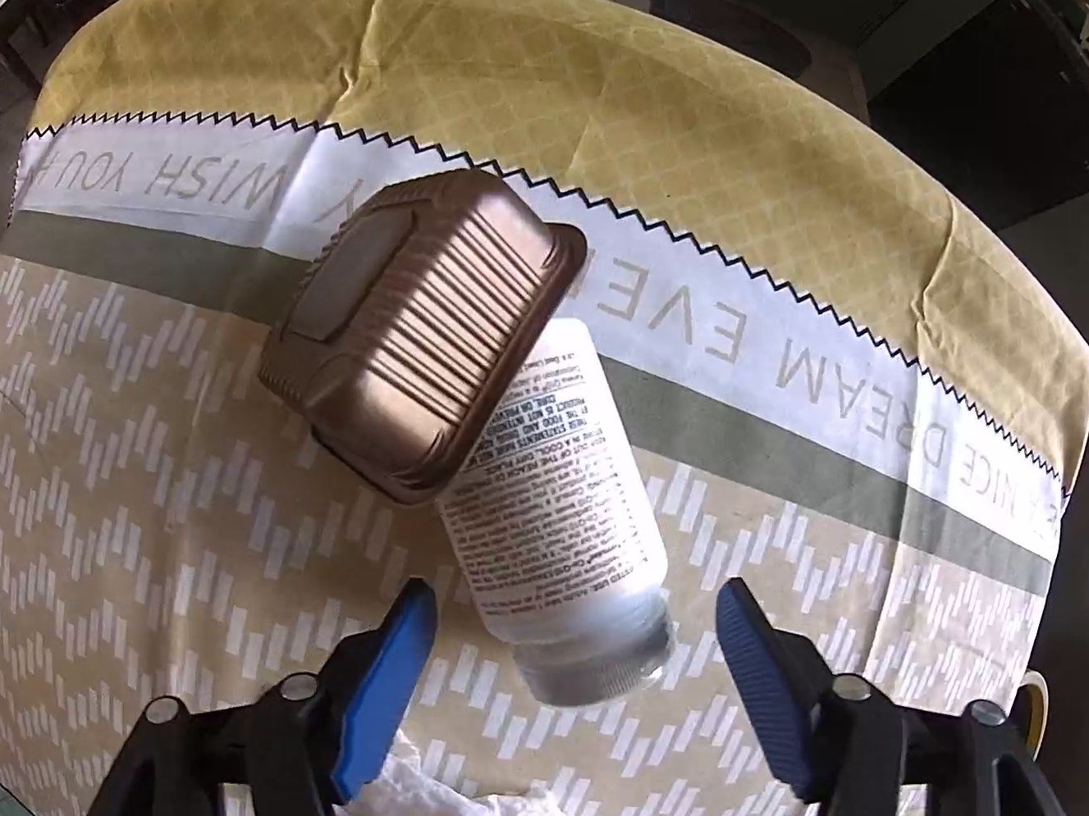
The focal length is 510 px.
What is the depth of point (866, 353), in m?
0.170
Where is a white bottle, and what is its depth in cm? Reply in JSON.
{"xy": [550, 521], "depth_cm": 9.8}
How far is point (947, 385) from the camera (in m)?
0.180
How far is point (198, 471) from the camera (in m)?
0.122
